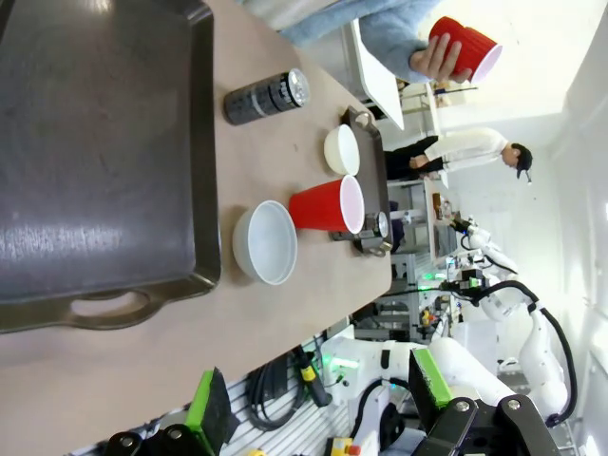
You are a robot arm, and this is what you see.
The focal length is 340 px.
[INFO] nearest to cam (point column 210, row 427|point column 264, row 271): Point column 210, row 427.
[INFO] point column 384, row 175 vs point column 482, row 184 farther: Point column 482, row 184.
[INFO] lens-to-point column 272, row 415 distance: 717 mm.
[INFO] point column 377, row 81 depth value: 1308 mm.
